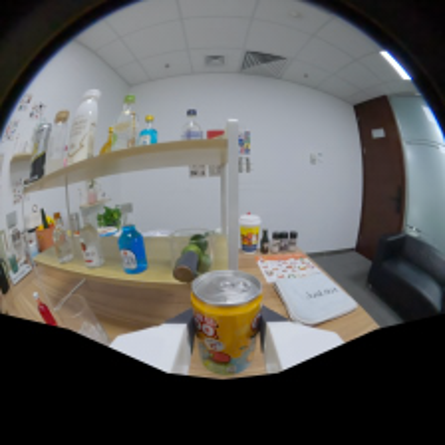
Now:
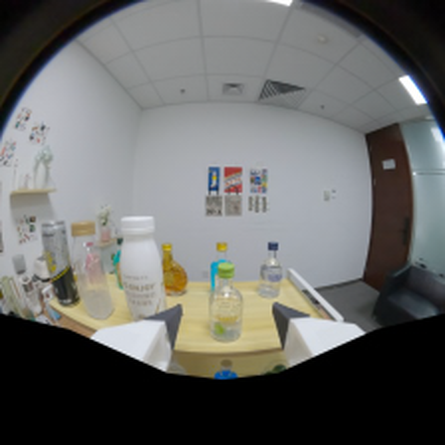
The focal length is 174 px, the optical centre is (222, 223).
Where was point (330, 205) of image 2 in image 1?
[317, 169]
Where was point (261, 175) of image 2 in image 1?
[243, 137]
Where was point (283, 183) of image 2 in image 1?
[266, 145]
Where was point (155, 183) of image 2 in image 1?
hidden
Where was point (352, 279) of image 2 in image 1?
[344, 248]
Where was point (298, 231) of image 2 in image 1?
[284, 192]
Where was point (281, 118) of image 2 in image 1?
[264, 85]
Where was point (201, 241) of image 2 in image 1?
[186, 202]
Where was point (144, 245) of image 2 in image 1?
[90, 100]
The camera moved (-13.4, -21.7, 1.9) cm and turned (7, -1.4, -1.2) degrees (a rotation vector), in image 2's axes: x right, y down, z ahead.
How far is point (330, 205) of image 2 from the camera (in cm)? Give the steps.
Same point in image 1: (317, 169)
Lens distortion: too large to triangulate
Estimated depth ≈ 200.8 cm
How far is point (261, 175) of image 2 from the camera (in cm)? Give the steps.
Same point in image 1: (243, 137)
Lens distortion: too large to triangulate
Estimated depth ≈ 195.2 cm
